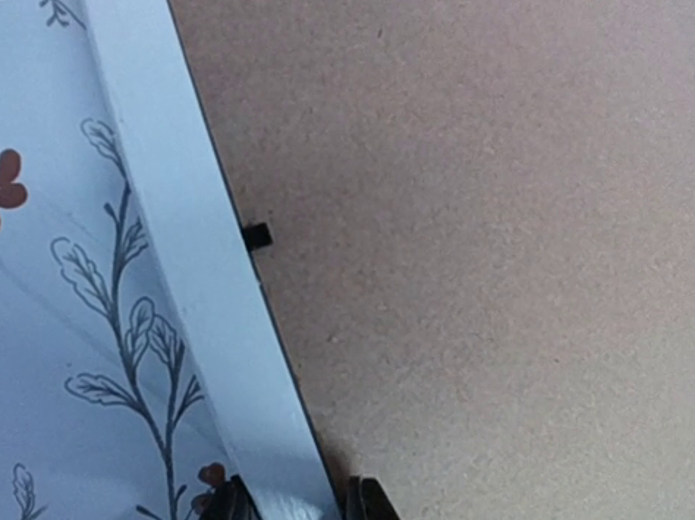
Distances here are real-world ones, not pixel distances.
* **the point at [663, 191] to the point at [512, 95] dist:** 7.8 cm
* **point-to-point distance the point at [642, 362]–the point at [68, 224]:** 16.7 cm
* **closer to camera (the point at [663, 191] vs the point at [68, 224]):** the point at [68, 224]
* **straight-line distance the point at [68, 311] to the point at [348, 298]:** 5.5 cm
